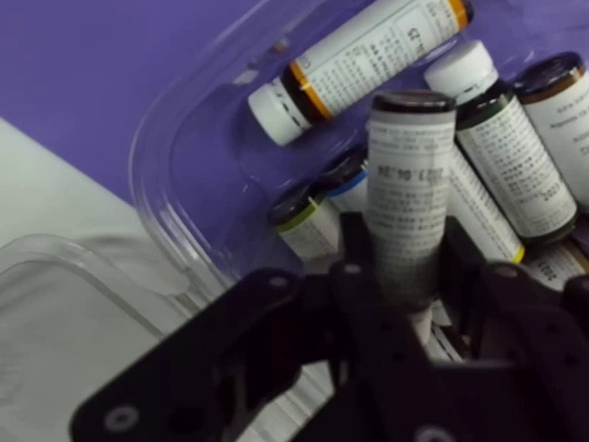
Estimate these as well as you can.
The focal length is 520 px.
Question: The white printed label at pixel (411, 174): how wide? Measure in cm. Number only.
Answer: 2.2

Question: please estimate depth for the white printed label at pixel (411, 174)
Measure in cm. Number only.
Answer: 14.3

